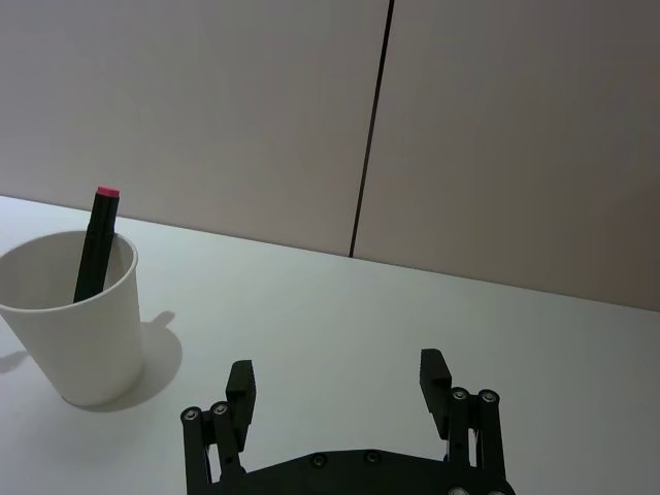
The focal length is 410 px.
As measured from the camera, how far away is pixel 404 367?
37.5cm

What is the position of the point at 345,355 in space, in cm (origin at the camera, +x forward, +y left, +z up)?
(38.0, -1.7, -10.0)

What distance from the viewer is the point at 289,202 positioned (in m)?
0.463

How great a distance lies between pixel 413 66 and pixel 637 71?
0.603ft

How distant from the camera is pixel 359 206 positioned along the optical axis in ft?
1.482

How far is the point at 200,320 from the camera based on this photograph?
39.2cm

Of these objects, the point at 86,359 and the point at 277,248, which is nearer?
the point at 86,359

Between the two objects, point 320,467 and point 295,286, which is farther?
point 295,286

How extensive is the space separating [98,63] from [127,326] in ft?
0.923

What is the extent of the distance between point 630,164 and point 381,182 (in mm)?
234

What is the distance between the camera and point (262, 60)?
37.8 cm

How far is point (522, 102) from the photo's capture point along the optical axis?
1.190ft

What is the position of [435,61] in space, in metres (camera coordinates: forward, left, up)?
(0.355, -0.094, 0.164)

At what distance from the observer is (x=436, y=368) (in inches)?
6.28

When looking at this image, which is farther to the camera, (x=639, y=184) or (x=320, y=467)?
(x=639, y=184)

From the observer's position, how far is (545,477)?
30.9 centimetres

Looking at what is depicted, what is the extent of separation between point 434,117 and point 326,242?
18.7cm
